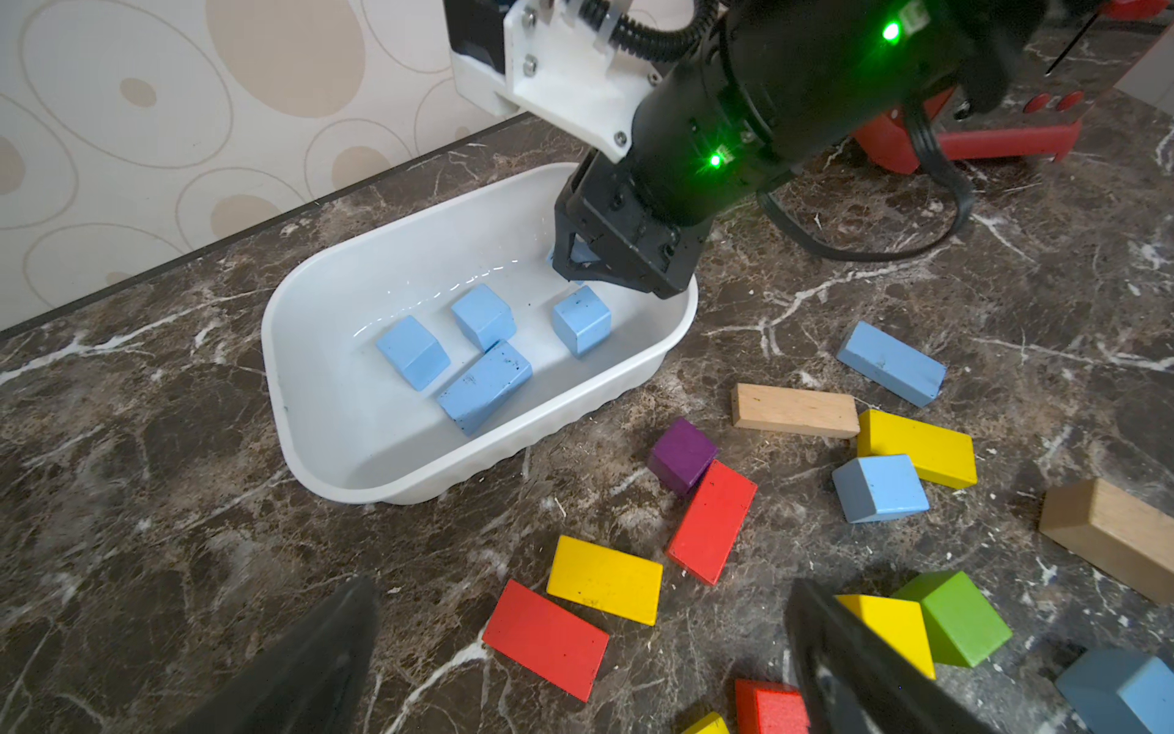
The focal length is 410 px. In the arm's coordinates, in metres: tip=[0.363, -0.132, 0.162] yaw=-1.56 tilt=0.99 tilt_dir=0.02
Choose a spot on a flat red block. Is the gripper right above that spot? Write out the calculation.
Flat red block: pixel (546, 638)
Spot straight below the gripper: (591, 609)
Gap right in the picture ≈ -0.023 m
Gap up in the picture ≈ -0.012 m
Picture right, in the arm's axes = (cos(yaw), sin(yaw)) = (cos(-1.56), sin(-1.56)) = (0.011, -1.000)
Picture up, in the arm's axes = (-sin(yaw), cos(yaw)) = (1.000, 0.011)
Move = gap right * picture right + gap up * picture up = -0.023 * (0.011, -1.000) + (-0.012) * (1.000, 0.011) = (-0.012, 0.023) m
Target = tip + move = (0.363, -0.132) + (-0.012, 0.023) = (0.351, -0.109) m
Length of the move = sqrt((-0.012)^2 + 0.023^2) = 0.026 m
Lined up (within 0.02 m)? 0.026 >= 0.02, so no
